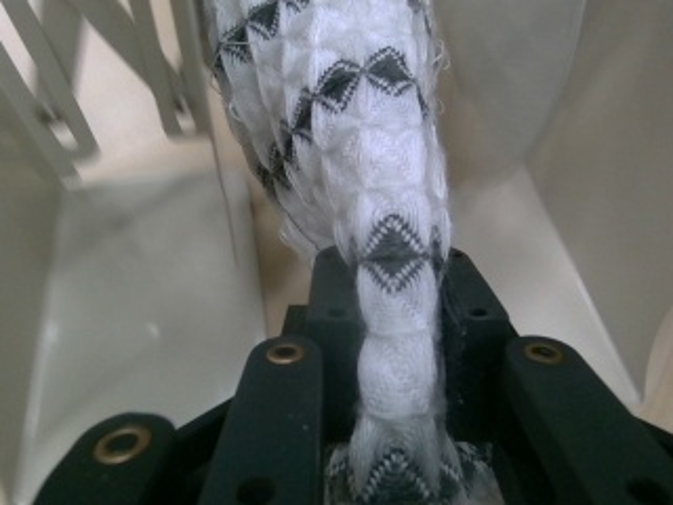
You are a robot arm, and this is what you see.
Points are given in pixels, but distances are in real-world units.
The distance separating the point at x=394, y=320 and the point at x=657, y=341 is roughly 181 mm.
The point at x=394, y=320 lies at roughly 76 mm from the camera.
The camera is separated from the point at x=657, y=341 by 197 mm.
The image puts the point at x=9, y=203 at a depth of 176 mm.
